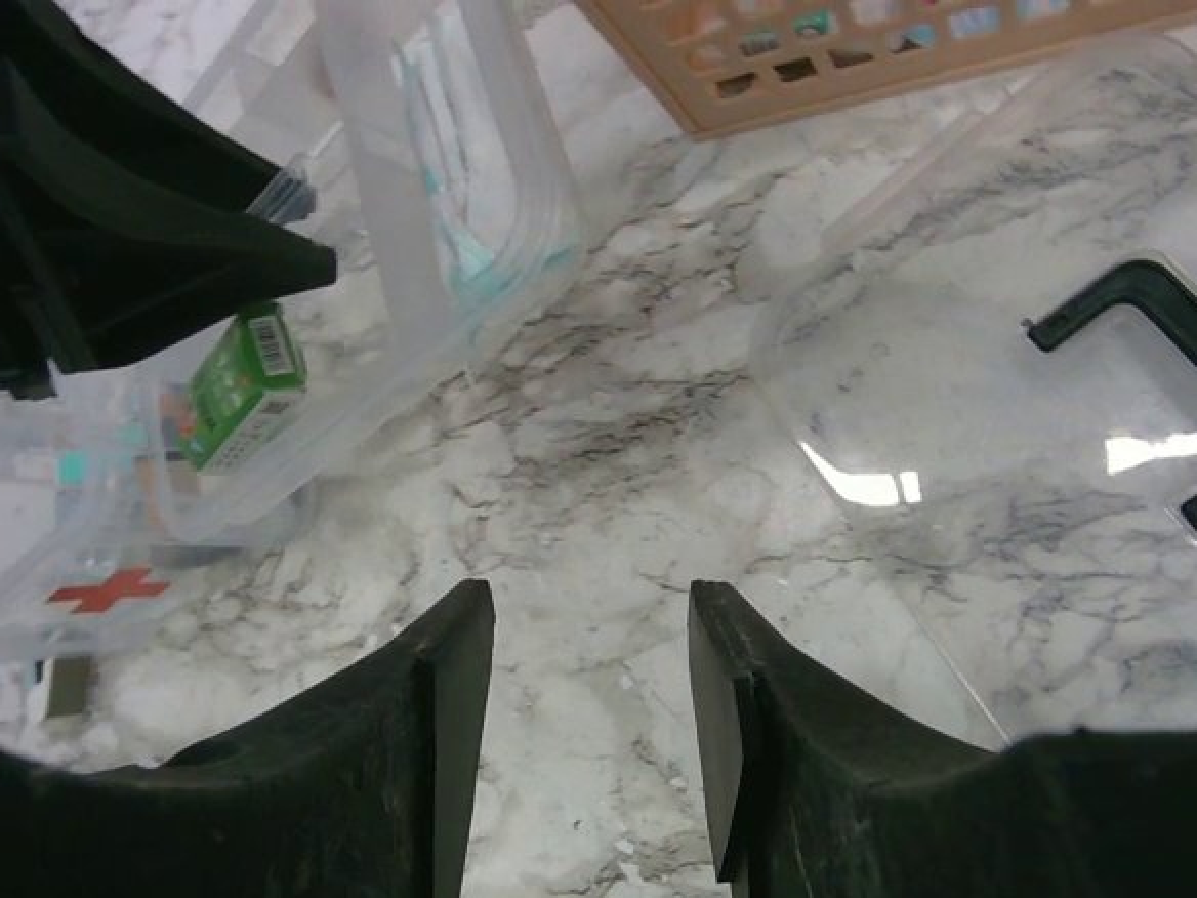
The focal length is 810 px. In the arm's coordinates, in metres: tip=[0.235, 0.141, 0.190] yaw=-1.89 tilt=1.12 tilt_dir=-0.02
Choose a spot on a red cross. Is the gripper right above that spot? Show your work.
Red cross: at (128, 583)
Spot straight below the gripper: (847, 608)
Error right in the picture ~ -0.363 m
Error up in the picture ~ 0.018 m
Picture right, in the arm's axes = (cos(yaw), sin(yaw)) = (cos(-1.89), sin(-1.89)) = (-0.314, -0.949)
Picture up, in the arm's axes = (-sin(yaw), cos(yaw)) = (0.949, -0.314)
Move = error right * picture right + error up * picture up = -0.363 * (-0.314, -0.949) + 0.018 * (0.949, -0.314) = (0.131, 0.339) m
Target = tip + move = (0.235, 0.141) + (0.131, 0.339) = (0.366, 0.480) m
Length of the move = sqrt(0.131**2 + 0.339**2) = 0.363 m
Lined up (within 0.02 m)? 0.363 >= 0.02, so no
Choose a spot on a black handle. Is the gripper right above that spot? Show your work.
Black handle: at (1140, 286)
Spot straight below the gripper: (847, 608)
Error right in the picture ~ 0.101 m
Error up in the picture ~ 0.093 m
Picture right, in the arm's axes = (cos(yaw), sin(yaw)) = (cos(-1.89), sin(-1.89)) = (-0.314, -0.949)
Picture up, in the arm's axes = (-sin(yaw), cos(yaw)) = (0.949, -0.314)
Move = error right * picture right + error up * picture up = 0.101 * (-0.314, -0.949) + 0.093 * (0.949, -0.314) = (0.057, -0.125) m
Target = tip + move = (0.235, 0.141) + (0.057, -0.125) = (0.292, 0.016) m
Length of the move = sqrt(0.057**2 + (-0.125)**2) = 0.137 m
Lined up (within 0.02 m)? 0.137 >= 0.02, so no
